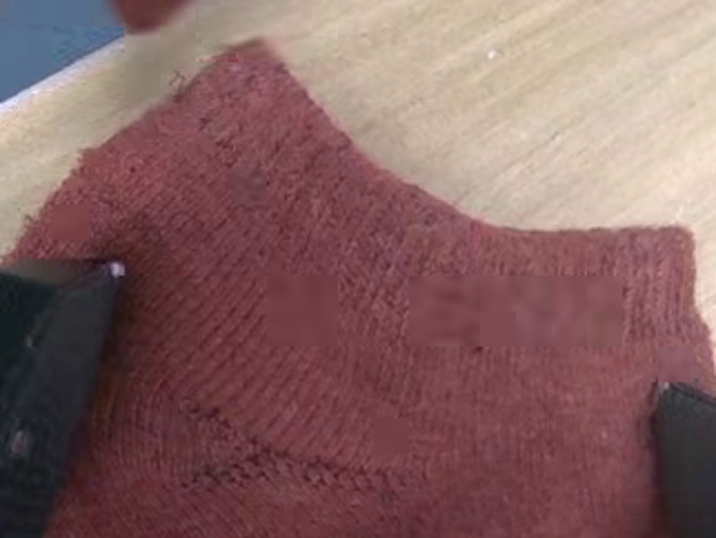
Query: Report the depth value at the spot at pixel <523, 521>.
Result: 10.1 centimetres
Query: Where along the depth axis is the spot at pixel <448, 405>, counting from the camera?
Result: 10.4 centimetres
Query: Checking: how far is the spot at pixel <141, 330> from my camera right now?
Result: 10.2 centimetres
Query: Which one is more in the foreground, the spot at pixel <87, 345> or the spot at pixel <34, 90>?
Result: The spot at pixel <87, 345>
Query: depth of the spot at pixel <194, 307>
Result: 10.3 centimetres
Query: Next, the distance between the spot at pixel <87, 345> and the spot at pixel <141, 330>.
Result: 1.4 centimetres
